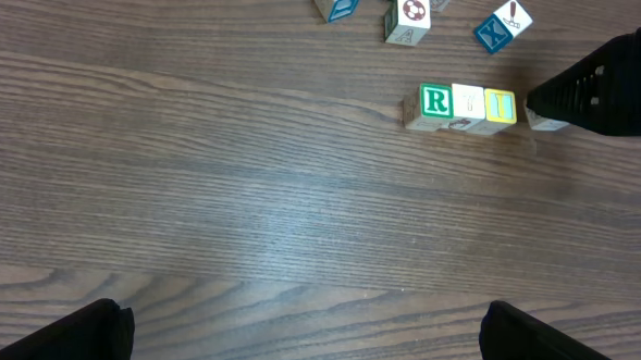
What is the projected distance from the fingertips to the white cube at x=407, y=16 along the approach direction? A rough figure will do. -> 27cm
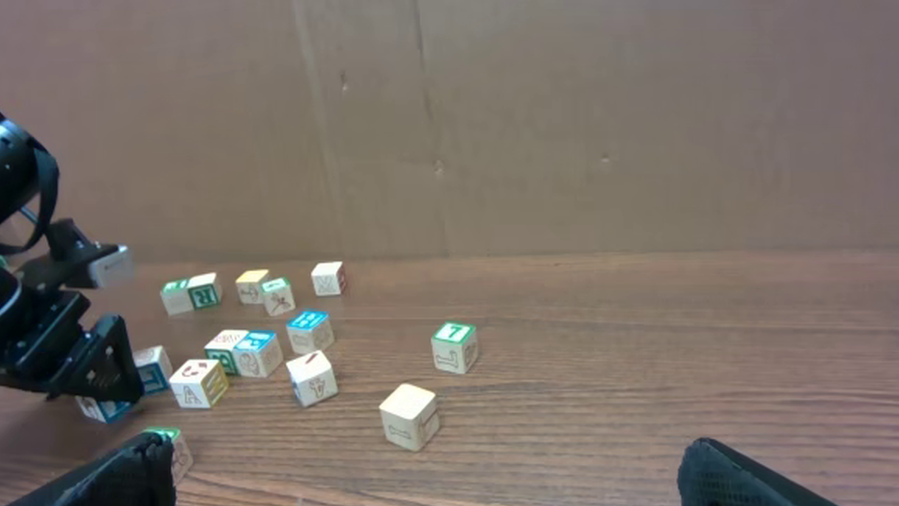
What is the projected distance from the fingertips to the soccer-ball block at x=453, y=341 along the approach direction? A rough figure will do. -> 28cm
